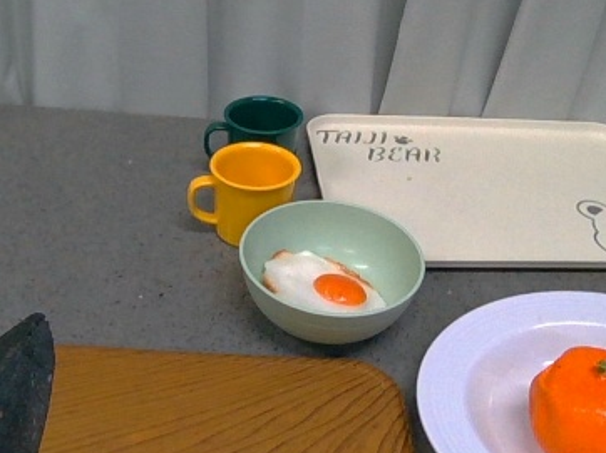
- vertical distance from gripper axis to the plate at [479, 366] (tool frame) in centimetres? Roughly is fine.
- 24 centimetres down in the tool frame.
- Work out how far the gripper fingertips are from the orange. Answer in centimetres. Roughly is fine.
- About 33 centimetres from the orange.
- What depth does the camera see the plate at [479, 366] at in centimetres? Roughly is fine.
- It's roughly 44 centimetres from the lens.
